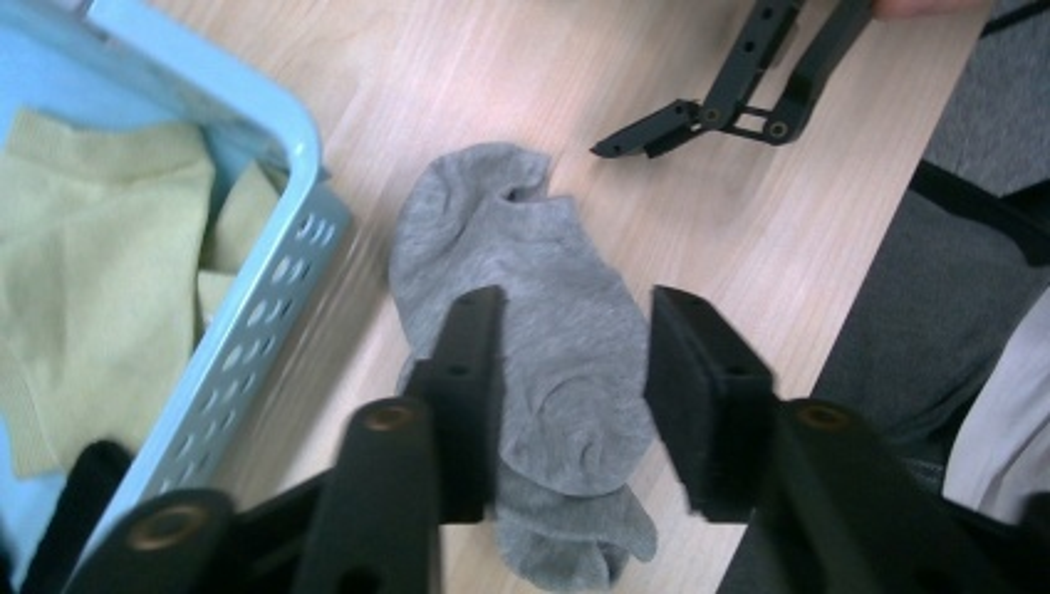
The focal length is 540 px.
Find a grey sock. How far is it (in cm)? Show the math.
Position in the image: (486, 233)
Edges: (428, 171), (619, 486)
Apparent size = √((619 − 428)² + (486 − 171)²) = 368 px
True size ≈ 13.2 cm
Depth = focal length × true size ÷ apparent size = 540 × 13.2 ÷ 368 = 19.4 cm
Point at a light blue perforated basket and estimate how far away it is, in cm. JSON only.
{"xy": [177, 80], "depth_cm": 13.9}
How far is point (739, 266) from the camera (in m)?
0.234
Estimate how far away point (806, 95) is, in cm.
16.9
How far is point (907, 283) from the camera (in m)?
0.328
